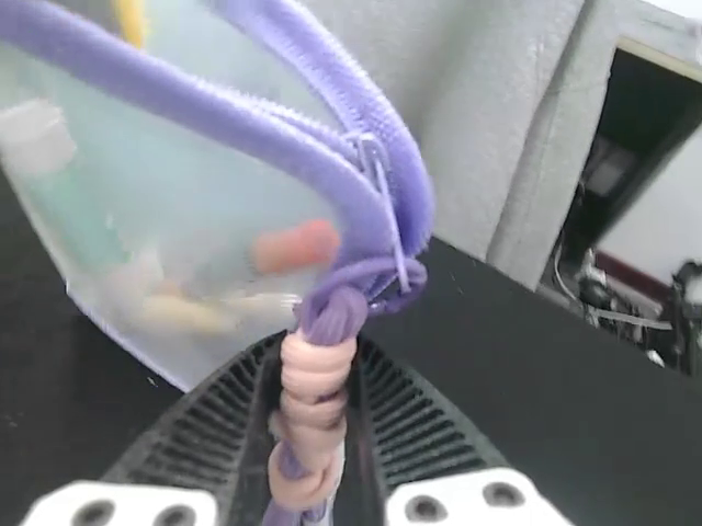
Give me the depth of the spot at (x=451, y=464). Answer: About 9cm
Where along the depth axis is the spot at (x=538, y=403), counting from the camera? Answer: About 29cm
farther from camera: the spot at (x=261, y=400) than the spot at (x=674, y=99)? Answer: No
